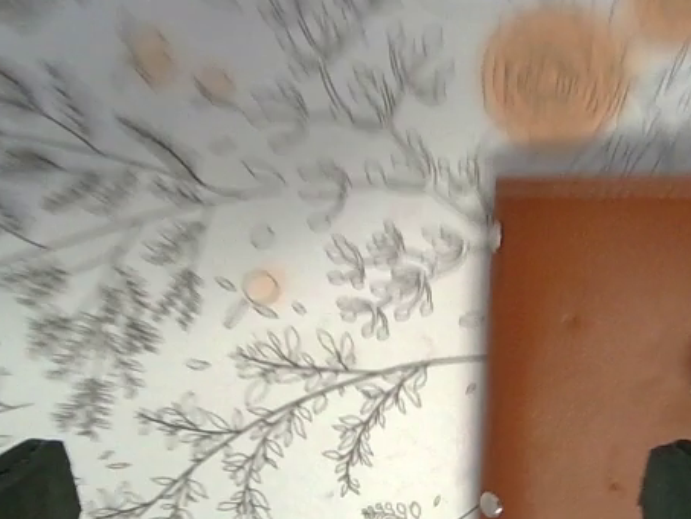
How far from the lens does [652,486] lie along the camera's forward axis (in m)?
0.091

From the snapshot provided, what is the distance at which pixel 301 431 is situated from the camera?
18.7 cm

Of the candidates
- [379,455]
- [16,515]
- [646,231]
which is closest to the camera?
[16,515]

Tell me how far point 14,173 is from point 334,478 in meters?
0.121

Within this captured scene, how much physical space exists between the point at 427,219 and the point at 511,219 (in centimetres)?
2.3

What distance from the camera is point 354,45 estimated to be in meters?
0.172

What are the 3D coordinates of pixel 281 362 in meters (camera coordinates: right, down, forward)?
(-0.018, 0.028, 0.184)

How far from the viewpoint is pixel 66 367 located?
0.184 m

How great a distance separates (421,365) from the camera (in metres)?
0.185

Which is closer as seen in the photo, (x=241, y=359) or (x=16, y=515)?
(x=16, y=515)

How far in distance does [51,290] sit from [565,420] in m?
0.142

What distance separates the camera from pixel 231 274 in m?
0.180

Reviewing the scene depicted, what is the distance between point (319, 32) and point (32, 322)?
0.363 ft

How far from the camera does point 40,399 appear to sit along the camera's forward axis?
185 mm

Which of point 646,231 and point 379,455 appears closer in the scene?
point 646,231

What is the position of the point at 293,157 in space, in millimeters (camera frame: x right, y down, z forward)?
(-14, -27, 176)

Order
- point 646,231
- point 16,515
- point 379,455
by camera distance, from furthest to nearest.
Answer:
point 379,455 → point 646,231 → point 16,515

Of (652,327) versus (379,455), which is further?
(379,455)

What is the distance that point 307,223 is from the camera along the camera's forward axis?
179mm

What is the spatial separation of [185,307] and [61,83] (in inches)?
2.67

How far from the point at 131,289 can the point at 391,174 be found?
77 mm

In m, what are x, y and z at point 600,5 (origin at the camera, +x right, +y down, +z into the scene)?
(0.067, -0.067, 0.171)

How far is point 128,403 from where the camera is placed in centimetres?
18.5
